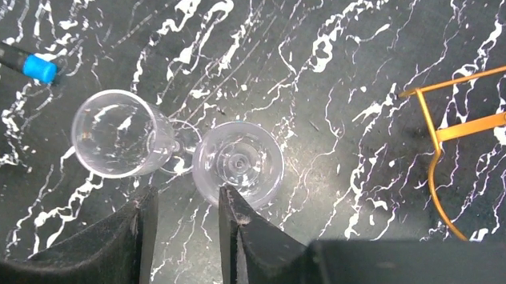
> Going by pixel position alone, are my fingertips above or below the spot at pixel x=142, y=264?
The fingertips appear above the spot at pixel x=142, y=264 in the image.
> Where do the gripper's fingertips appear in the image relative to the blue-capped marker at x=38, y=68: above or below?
In the image, the gripper's fingertips are below the blue-capped marker at x=38, y=68.
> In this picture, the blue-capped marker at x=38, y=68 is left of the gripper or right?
Left!
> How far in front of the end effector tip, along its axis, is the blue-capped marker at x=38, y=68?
That'd be 26.8 centimeters.
